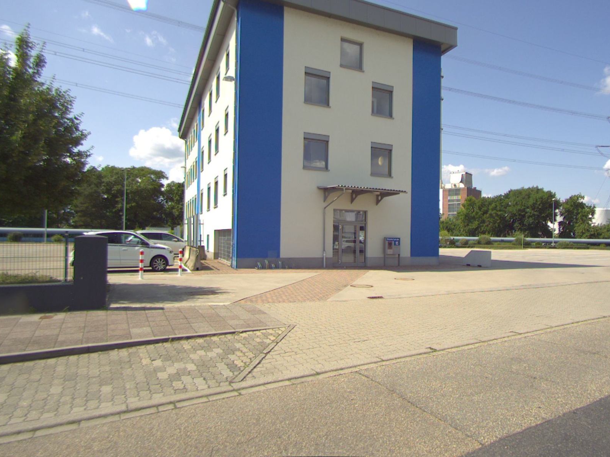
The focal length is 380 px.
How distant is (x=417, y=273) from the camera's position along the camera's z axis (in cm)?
1444

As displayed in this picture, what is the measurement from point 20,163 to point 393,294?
29.0 feet

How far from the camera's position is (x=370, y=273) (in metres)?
14.3

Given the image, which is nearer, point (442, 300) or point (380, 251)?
point (442, 300)

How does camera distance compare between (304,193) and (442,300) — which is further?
(304,193)

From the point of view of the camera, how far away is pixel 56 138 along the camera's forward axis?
9.08 m

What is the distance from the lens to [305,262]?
58.3ft

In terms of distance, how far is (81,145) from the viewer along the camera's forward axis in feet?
30.4

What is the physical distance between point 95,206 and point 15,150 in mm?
83829

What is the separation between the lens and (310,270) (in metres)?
14.9

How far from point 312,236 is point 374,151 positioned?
6.84m

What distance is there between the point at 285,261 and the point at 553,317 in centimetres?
1175

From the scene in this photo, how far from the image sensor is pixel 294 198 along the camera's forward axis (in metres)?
17.6

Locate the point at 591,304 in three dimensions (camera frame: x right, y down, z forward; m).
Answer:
(6.74, 1.71, 8.46)

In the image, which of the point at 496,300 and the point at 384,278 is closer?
the point at 496,300

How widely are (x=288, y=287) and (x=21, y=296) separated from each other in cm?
568

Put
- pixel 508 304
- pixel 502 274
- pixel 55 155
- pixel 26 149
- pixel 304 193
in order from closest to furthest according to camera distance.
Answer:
pixel 26 149 < pixel 508 304 < pixel 55 155 < pixel 502 274 < pixel 304 193

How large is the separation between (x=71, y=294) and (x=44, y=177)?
142 inches

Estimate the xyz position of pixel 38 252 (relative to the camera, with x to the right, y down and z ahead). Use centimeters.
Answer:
(-1758, 153, 2580)

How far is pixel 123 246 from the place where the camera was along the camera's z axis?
14.4 metres

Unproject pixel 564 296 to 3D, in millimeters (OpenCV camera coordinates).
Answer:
(6962, 1739, 9710)

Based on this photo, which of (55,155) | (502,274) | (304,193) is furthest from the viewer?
(304,193)

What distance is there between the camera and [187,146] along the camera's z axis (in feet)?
119
